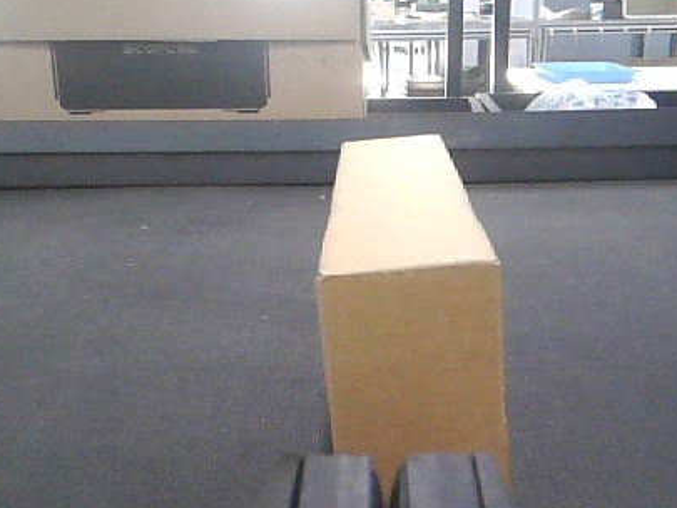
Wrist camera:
What distance is the surface at [57, 7] from the camera at, in cm?
Answer: 98.0 cm
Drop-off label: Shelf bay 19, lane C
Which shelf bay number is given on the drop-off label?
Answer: The label gives shelf bay 19.
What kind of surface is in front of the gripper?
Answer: It is a flat, dark grey surface with a slightly textured look.
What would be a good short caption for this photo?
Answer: Gripper facing a plain cardboard box
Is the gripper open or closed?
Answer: Almost closed, with a narrow gap
